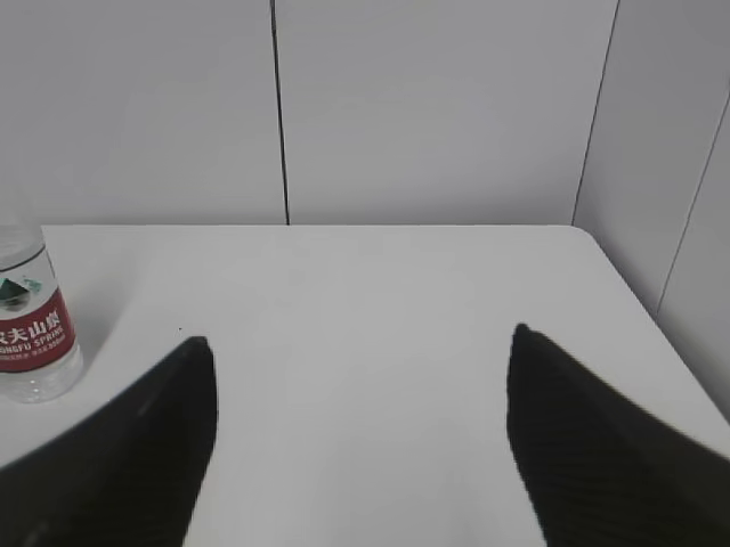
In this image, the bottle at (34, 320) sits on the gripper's left.
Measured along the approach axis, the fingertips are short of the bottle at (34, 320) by 26.4 centimetres.
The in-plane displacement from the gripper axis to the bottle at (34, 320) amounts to 23.6 centimetres left and 14.3 centimetres down.
